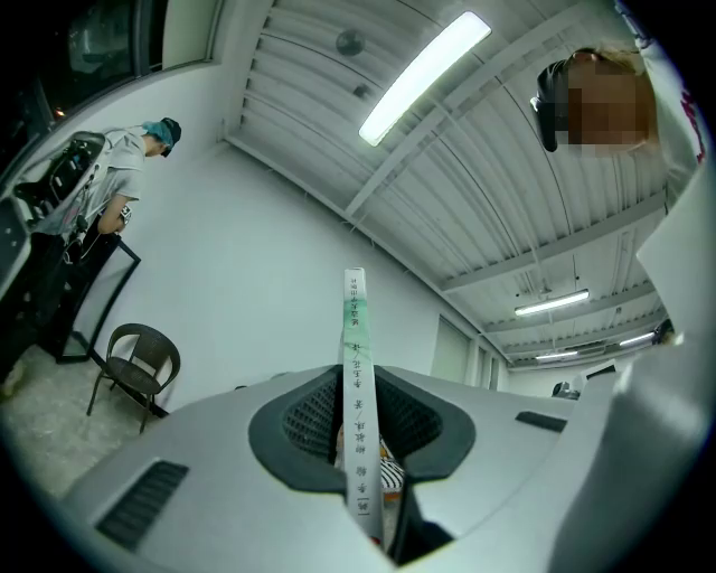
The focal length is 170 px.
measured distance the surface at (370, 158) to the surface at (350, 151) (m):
0.23
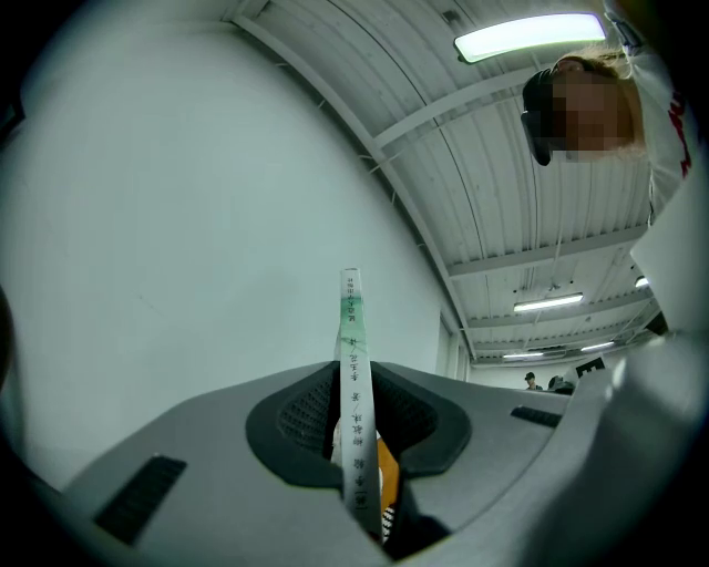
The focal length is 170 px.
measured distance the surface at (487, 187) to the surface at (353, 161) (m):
1.36
